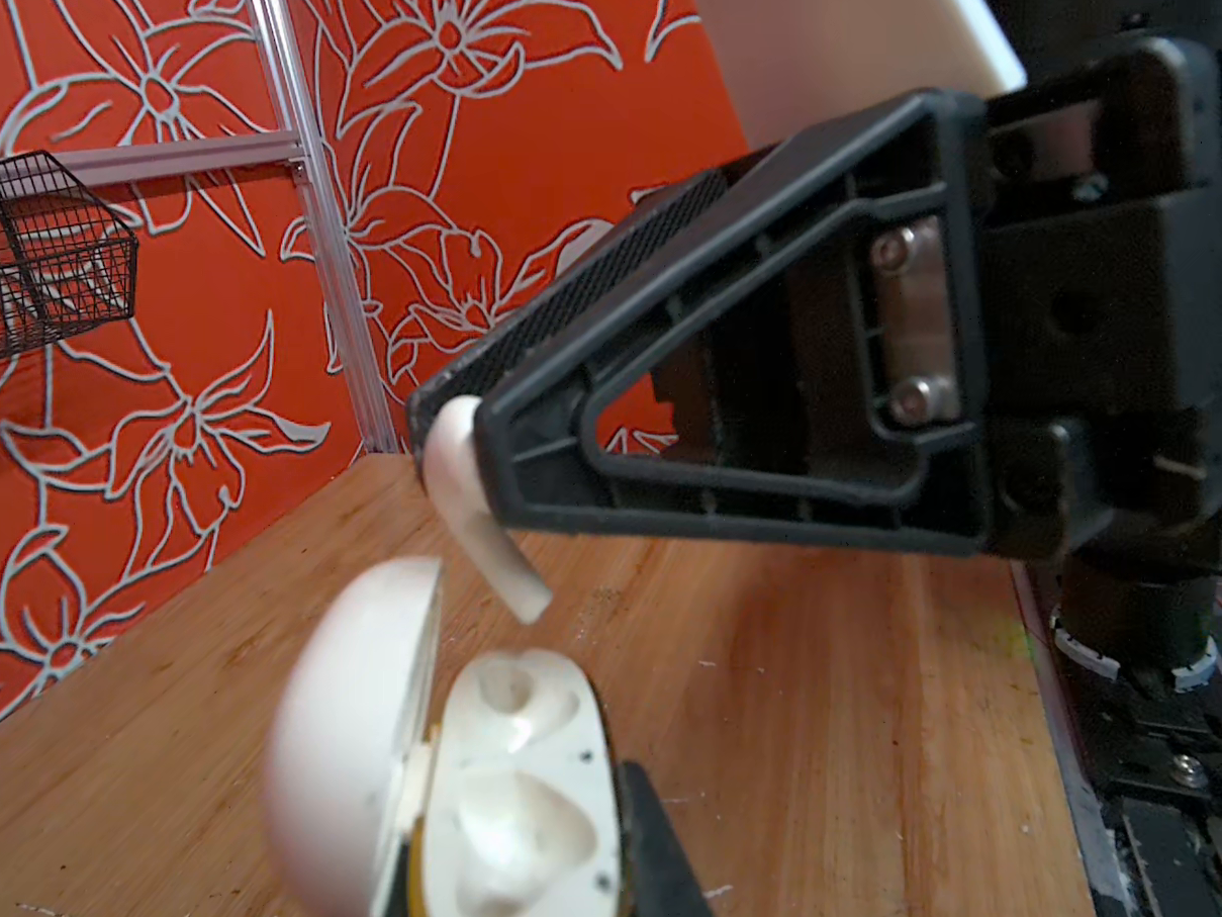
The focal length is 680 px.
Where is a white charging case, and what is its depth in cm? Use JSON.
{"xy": [501, 787], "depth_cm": 7.5}
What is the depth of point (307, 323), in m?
0.91
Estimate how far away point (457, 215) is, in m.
0.83
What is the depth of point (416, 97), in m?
0.80
